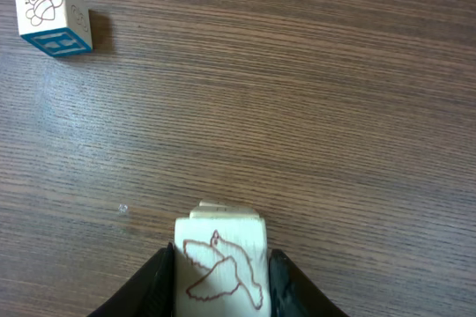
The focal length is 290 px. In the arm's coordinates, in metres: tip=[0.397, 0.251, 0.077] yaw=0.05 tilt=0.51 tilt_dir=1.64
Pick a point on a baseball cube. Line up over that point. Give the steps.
Baseball cube: at (53, 20)
Spot straight below the gripper: (221, 262)
Gap right in the picture ≈ -0.099 m
Gap up in the picture ≈ 0.119 m
Picture right, in the arm's axes = (cos(yaw), sin(yaw)) = (cos(0.05), sin(0.05)) = (0.999, 0.050)
Picture up, in the arm's axes = (-sin(yaw), cos(yaw)) = (-0.050, 0.999)
Move = gap right * picture right + gap up * picture up = -0.099 * (0.999, 0.050) + 0.119 * (-0.050, 0.999) = (-0.105, 0.114) m
Target = tip + move = (0.397, 0.251) + (-0.105, 0.114) = (0.292, 0.365) m
Length of the move = sqrt((-0.105)^2 + 0.114^2) = 0.155 m
Lined up to begin with (within 0.02 m)? 0.155 >= 0.02, so no
